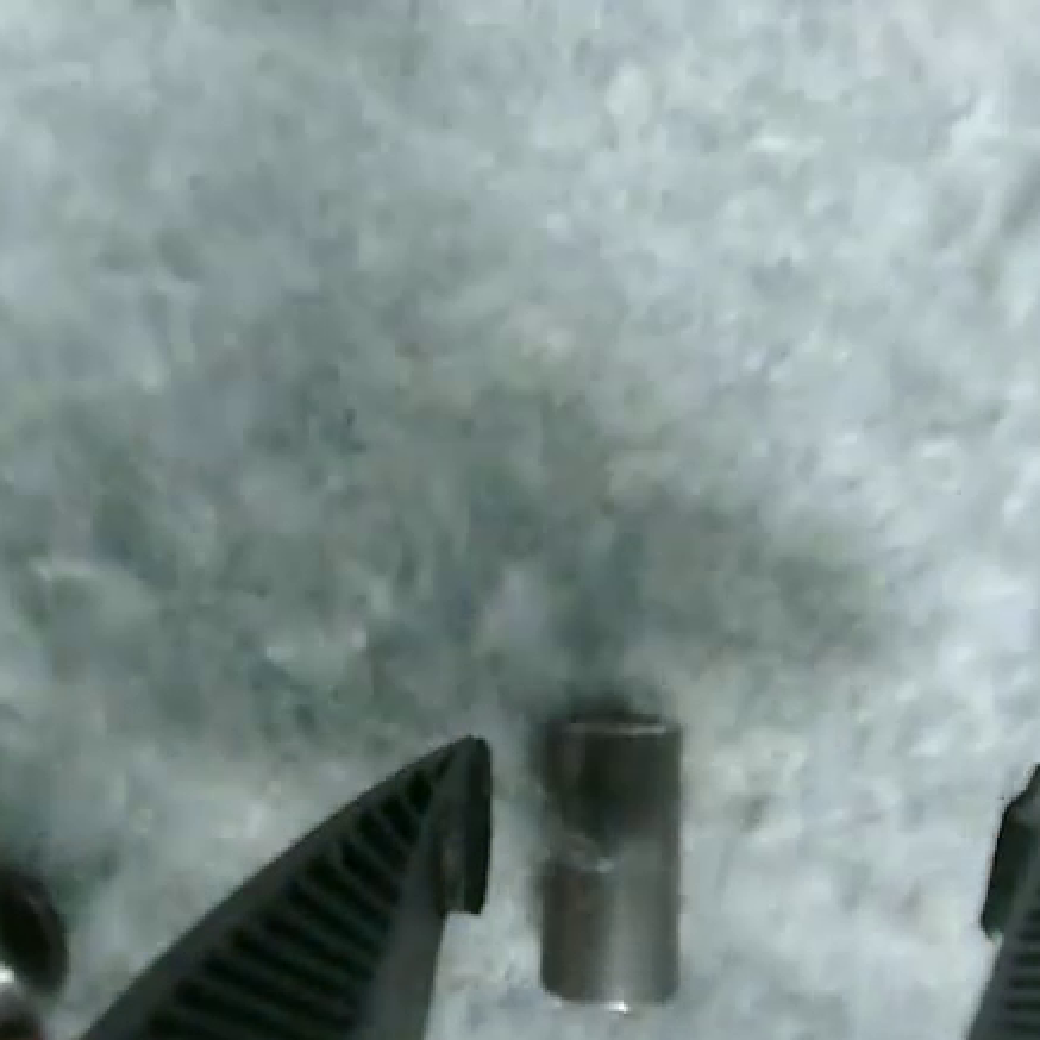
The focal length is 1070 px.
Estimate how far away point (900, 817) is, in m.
0.146
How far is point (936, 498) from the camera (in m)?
0.151
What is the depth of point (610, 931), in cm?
12.9
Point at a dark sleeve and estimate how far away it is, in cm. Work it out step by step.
Position in the image: (610, 855)
Opposite edges: (546, 858), (679, 860)
Size in the image = √((679 - 546)² + (860 - 858)²) = 133 px
Physical size ≈ 1.7 cm
Distance from the camera = focal length × physical size / size in the image = 1070 × 1.7 / 133 = 13.7 cm
